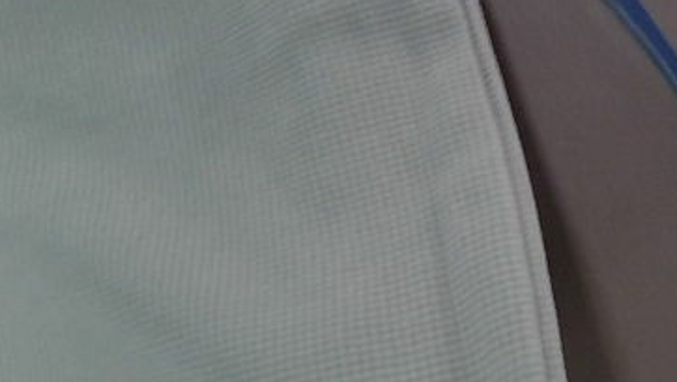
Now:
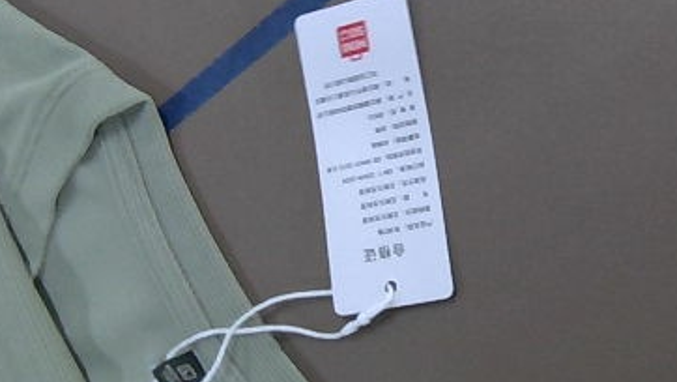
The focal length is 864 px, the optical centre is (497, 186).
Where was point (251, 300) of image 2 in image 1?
out of view
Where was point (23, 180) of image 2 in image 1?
out of view
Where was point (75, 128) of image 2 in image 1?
out of view
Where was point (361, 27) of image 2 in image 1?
out of view
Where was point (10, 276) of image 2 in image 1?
out of view
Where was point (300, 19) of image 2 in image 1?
out of view
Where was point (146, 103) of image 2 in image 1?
out of view
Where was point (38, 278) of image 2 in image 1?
out of view
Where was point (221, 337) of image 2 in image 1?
out of view
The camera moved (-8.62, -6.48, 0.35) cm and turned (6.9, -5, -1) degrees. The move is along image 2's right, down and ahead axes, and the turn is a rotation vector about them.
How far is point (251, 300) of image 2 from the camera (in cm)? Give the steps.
Match in image 1: out of view, so can't triangulate
Depth by eye ≈ 28.4 cm
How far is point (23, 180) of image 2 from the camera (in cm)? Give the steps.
Match in image 1: out of view, so can't triangulate
Depth by eye ≈ 31.3 cm
